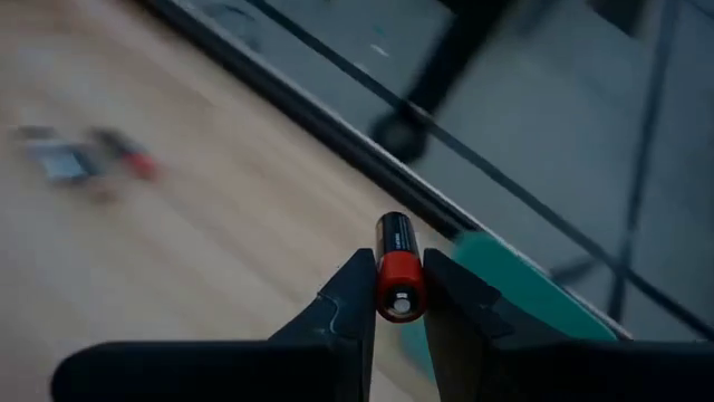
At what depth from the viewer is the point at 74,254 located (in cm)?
24.3

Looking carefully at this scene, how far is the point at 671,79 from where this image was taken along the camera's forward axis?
2140mm

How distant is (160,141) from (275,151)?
3.71 inches

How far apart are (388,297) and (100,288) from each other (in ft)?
0.768

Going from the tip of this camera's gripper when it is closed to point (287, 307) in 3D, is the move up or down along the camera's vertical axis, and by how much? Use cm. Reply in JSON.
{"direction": "down", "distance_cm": 5.9}

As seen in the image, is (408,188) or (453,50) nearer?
(408,188)

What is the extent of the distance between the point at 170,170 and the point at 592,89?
2.349 m

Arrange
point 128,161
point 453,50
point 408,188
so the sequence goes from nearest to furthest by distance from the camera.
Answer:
point 128,161
point 408,188
point 453,50

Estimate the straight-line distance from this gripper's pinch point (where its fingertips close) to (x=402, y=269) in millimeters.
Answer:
14

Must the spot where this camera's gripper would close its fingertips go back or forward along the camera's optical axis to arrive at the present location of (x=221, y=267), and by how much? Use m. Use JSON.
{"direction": "forward", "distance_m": 0.159}

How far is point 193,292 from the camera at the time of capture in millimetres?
255

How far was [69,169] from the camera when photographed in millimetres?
266

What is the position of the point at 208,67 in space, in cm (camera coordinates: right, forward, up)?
(-14.8, 35.1, 13.2)

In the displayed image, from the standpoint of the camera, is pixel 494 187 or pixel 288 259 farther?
pixel 494 187

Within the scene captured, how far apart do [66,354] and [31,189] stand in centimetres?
12.1

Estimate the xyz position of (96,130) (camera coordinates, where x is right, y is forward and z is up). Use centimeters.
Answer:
(-21.2, 28.8, 5.9)

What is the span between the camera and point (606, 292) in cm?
145.2

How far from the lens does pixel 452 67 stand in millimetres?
1310

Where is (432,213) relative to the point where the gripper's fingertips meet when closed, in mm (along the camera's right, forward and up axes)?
(57, 228, 8)

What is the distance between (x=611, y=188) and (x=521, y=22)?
91.8cm

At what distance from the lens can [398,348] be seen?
0.914ft

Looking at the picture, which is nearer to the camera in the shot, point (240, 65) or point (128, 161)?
point (128, 161)

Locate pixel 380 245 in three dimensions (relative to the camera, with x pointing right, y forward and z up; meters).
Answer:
(0.006, 0.112, -0.013)

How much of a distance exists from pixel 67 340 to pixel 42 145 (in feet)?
0.487

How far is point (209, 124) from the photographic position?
1.057 ft

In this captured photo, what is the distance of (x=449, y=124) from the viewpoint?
161.0 centimetres

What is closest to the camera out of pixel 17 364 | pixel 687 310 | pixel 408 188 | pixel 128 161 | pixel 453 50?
pixel 17 364
